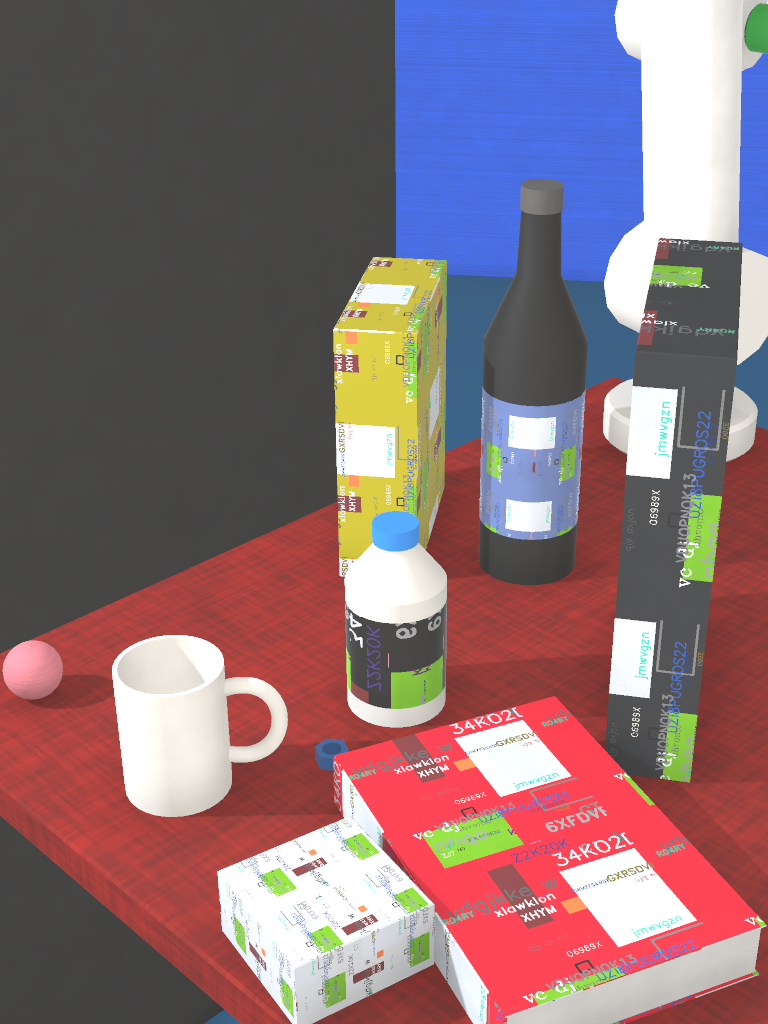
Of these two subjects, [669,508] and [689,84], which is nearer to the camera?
[669,508]

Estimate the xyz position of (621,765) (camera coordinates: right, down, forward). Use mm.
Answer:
(149, 159, 927)

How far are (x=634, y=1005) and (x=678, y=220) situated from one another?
69.7cm

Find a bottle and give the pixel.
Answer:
[533,408]

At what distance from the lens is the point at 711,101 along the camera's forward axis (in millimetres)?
1175

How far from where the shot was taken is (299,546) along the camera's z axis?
46.88 inches

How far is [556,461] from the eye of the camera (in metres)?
1.088

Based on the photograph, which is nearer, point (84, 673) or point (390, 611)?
point (390, 611)

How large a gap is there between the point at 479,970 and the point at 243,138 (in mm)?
964

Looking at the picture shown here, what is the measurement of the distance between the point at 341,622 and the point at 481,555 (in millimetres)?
134

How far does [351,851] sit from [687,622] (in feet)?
0.783

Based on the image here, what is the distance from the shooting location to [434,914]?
0.776 meters

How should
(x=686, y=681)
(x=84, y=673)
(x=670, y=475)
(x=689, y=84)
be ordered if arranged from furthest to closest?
1. (x=689, y=84)
2. (x=84, y=673)
3. (x=686, y=681)
4. (x=670, y=475)

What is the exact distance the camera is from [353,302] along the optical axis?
1098 millimetres

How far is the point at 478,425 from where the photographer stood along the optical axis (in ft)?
11.542

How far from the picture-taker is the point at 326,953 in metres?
0.738

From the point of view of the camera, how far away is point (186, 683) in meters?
0.928

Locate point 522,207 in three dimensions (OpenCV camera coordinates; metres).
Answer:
(0.096, -0.212, 1.028)
